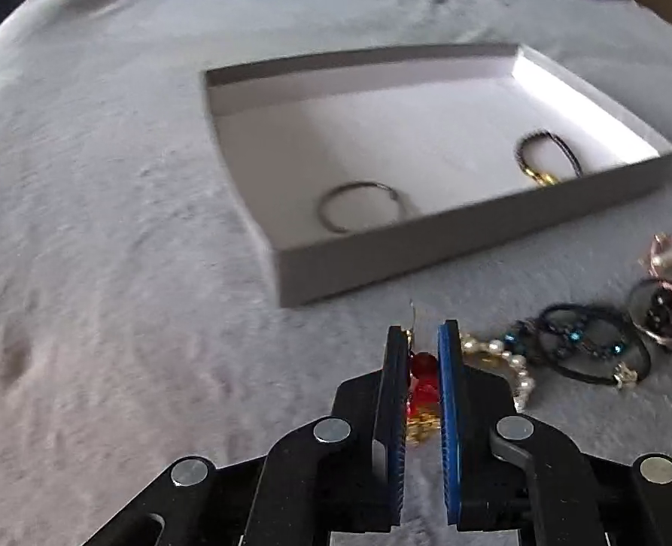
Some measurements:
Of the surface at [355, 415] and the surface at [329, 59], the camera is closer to the surface at [355, 415].
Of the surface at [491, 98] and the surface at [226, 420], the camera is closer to the surface at [226, 420].
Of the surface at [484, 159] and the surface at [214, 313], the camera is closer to the surface at [214, 313].
